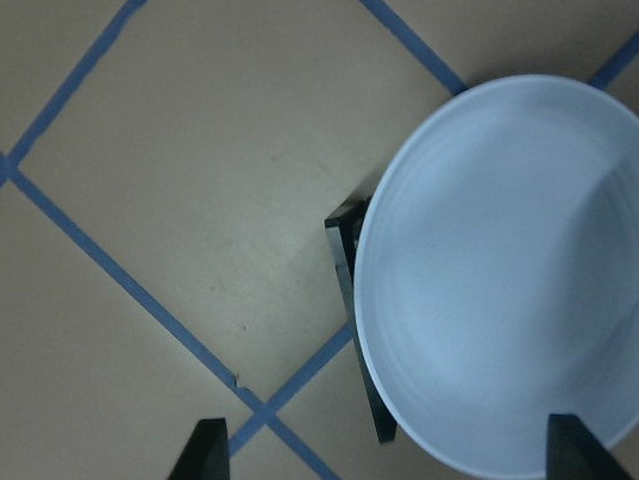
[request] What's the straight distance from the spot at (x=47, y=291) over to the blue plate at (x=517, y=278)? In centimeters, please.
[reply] That's roughly 29.3 centimeters.
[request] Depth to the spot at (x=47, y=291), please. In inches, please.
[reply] It's about 14.3 inches away.
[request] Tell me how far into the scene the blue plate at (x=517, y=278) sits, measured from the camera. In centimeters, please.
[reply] Depth: 30.4 centimeters.
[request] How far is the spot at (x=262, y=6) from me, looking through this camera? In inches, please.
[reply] The depth is 12.4 inches.
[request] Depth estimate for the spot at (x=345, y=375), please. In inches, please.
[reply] It's roughly 13.6 inches from the lens.
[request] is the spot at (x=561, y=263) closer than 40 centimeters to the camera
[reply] yes
